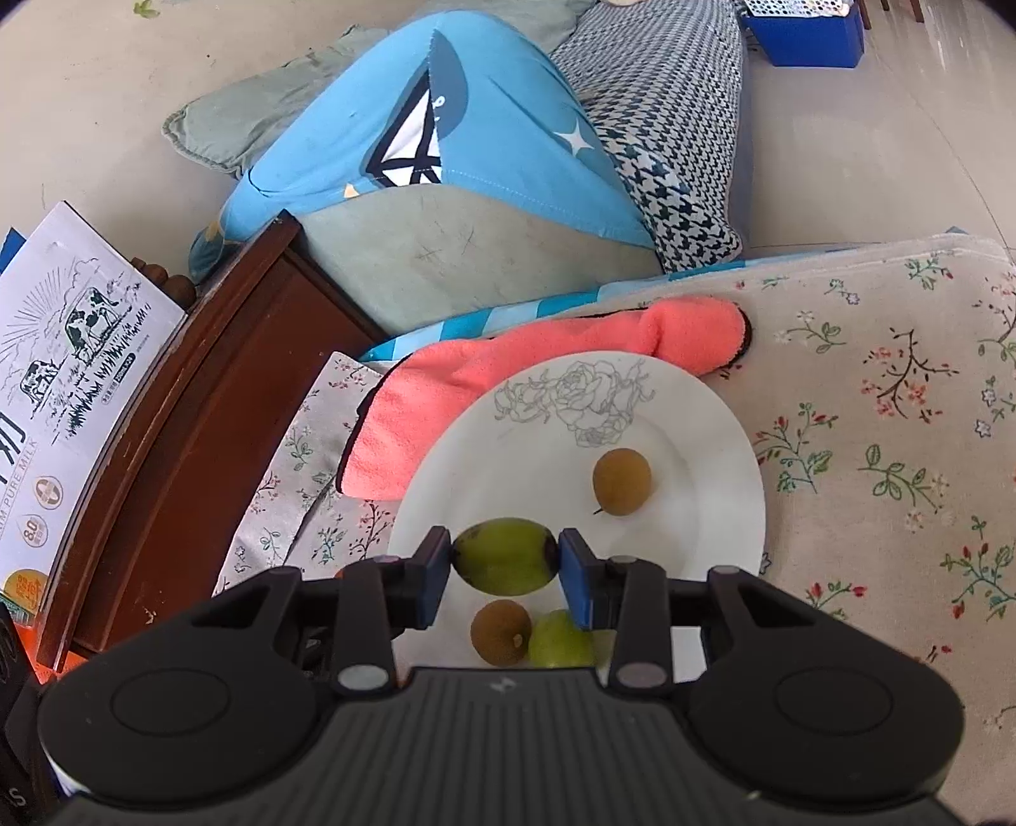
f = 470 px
> Relative to the pink towel at 696,333, is steering to the left a move toward or away from it?
1: toward 2: away from
2
> If the pink towel at 696,333 were pushed sideways toward the image's middle, would it go left or right?
1: right 2: left
2
